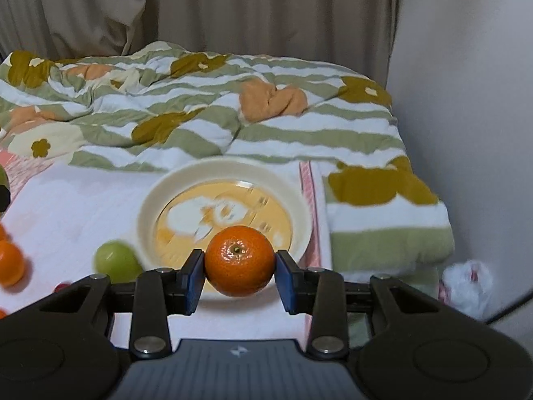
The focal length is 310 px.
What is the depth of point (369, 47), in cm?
124.3
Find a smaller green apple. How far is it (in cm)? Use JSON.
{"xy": [116, 260], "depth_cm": 28.2}
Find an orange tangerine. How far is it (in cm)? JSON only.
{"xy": [240, 262], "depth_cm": 12.9}
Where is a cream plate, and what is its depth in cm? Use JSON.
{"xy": [152, 203], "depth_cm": 36.7}
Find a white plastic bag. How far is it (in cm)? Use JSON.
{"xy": [468, 286], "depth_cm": 53.3}
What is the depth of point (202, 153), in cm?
73.0
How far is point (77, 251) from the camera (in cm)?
33.9
